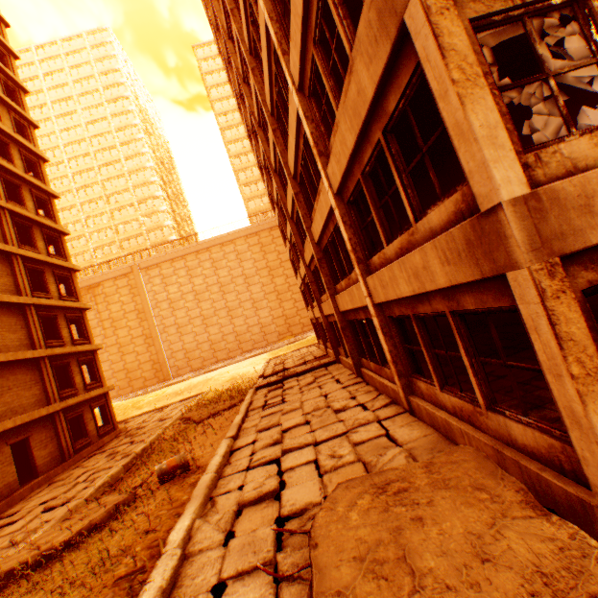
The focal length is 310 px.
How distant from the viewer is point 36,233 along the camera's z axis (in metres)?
20.2

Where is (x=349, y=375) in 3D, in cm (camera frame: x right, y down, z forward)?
(219, 332, 1333)

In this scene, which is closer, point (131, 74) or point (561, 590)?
point (561, 590)

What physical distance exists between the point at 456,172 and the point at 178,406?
2452 cm

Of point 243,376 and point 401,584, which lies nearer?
point 401,584

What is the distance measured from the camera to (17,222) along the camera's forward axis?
61.2 feet

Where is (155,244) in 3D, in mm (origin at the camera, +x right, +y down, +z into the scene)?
(-26661, -10164, 56770)

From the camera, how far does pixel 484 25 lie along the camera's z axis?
3.28 meters

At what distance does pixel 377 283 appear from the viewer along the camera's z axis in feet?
23.1

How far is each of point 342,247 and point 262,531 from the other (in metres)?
7.52

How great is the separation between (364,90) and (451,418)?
5.80 meters

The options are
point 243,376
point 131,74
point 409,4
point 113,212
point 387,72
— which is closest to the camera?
point 409,4

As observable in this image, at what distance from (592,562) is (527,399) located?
137 inches

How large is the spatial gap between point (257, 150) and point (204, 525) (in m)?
23.9

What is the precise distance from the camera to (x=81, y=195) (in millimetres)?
57124

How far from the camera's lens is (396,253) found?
19.2 ft

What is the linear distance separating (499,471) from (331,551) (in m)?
2.21

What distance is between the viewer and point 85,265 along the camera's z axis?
2198 inches

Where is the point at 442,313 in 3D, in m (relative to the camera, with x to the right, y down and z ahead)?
(2.34, 0.24, 5.03)

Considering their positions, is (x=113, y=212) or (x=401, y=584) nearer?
(x=401, y=584)

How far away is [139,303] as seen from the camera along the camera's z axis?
46722 millimetres

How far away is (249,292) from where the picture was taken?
47655mm

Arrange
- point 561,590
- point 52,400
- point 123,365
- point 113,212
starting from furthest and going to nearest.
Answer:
point 113,212 > point 123,365 > point 52,400 > point 561,590
